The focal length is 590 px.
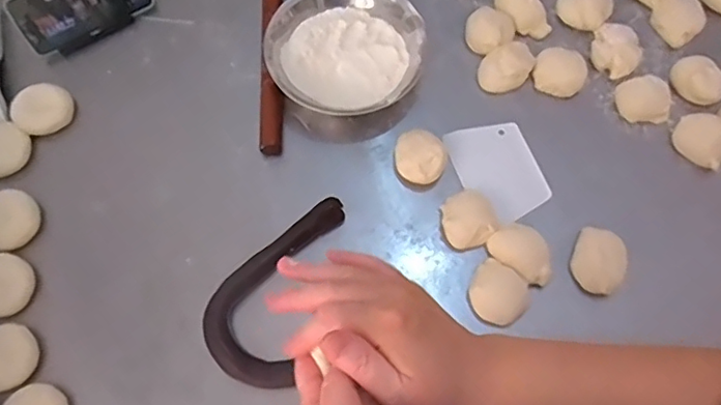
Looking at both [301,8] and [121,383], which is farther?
[301,8]

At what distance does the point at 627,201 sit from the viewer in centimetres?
66.6

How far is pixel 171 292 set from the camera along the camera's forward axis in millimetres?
648

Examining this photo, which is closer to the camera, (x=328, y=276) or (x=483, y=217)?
(x=328, y=276)

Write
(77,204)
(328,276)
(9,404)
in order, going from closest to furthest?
(328,276) → (9,404) → (77,204)

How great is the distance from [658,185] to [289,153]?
430 millimetres

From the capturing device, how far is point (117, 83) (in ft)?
2.453

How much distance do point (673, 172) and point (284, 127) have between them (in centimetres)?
46.0

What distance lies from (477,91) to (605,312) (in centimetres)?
30.0

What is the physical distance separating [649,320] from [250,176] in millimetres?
468

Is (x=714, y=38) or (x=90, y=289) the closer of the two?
(x=90, y=289)

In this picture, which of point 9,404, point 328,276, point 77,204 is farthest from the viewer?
point 77,204

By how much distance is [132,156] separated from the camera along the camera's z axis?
0.714 m

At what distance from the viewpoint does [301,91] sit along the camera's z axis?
0.717 metres

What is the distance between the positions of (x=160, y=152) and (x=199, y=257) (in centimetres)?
14.6

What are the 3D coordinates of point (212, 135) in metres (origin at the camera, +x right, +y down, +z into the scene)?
(-0.181, -0.083, 0.726)

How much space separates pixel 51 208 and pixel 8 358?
6.76 inches

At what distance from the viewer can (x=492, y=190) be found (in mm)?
687

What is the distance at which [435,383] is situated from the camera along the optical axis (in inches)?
14.23

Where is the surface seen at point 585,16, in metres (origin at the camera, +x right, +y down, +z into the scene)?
(0.286, -0.237, 0.746)

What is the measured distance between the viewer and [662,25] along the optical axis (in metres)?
0.748

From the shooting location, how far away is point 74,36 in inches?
29.52

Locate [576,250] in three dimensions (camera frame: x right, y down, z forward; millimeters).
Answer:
(239, 53, 651)
